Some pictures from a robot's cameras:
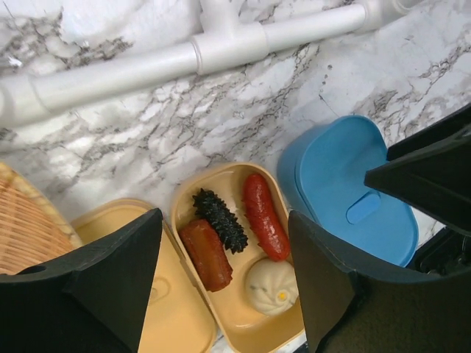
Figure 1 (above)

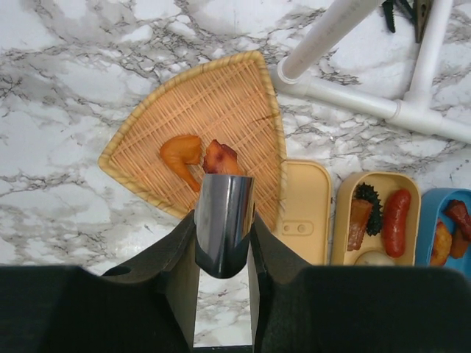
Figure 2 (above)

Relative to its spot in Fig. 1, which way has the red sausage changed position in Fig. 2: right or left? right
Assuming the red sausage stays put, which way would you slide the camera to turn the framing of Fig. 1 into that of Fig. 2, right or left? left
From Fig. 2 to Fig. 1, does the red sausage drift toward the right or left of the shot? left
